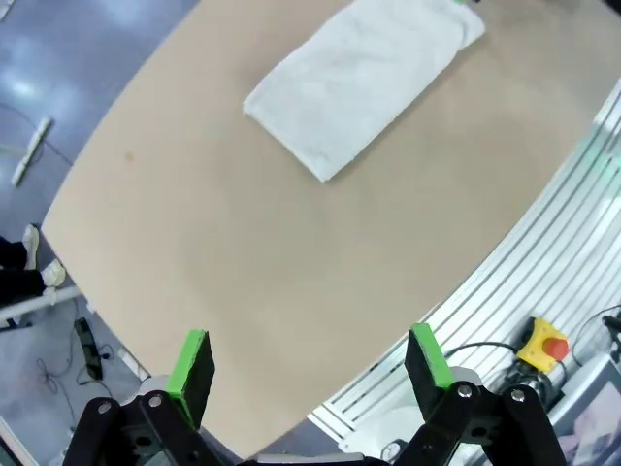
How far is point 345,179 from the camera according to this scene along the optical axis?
47.0cm

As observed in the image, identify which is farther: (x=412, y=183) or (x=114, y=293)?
(x=114, y=293)

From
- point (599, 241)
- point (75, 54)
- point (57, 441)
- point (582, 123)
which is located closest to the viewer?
point (582, 123)

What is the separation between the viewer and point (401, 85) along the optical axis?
17.49 inches

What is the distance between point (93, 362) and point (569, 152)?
2.100 metres

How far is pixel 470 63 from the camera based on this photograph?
1.399ft

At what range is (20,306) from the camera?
93.8cm

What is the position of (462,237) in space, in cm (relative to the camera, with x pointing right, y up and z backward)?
(20.9, 0.3, -45.3)

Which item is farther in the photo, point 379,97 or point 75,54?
point 75,54

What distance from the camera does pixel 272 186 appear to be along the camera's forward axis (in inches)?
19.10

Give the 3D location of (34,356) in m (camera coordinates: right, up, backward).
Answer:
(-1.800, -0.766, -1.713)

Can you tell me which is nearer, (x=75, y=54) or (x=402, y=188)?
(x=402, y=188)

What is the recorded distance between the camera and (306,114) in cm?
46.8

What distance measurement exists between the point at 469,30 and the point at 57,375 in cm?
248.2

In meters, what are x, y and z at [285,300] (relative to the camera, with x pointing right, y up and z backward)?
(-0.034, -0.086, -0.497)

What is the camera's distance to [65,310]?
1.618 metres

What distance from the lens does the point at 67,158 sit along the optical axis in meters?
1.528

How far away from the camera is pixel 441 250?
1.505 feet

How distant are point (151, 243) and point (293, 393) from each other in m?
0.322

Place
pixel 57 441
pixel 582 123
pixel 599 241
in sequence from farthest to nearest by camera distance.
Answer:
pixel 57 441 → pixel 599 241 → pixel 582 123

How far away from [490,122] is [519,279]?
307 millimetres

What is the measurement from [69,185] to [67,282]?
138.8cm

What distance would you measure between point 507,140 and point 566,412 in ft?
1.784
